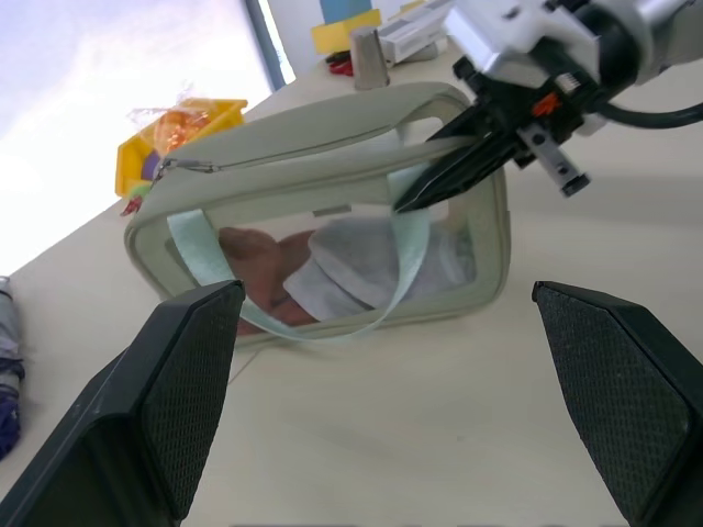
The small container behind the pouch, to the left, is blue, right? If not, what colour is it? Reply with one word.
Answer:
Yellow
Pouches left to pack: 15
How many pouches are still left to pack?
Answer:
There are 15 pouches left to pack.
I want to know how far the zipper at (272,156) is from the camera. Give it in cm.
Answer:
28.2 centimeters
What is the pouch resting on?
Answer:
The pouch is on a pale table.
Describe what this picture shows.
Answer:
A robot gripper is holding the edge of an open pouch with a clear front panel on a pale table, with the dark jaws of another gripper in the foreground and a few items in the background.
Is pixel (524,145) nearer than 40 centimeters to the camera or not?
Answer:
yes
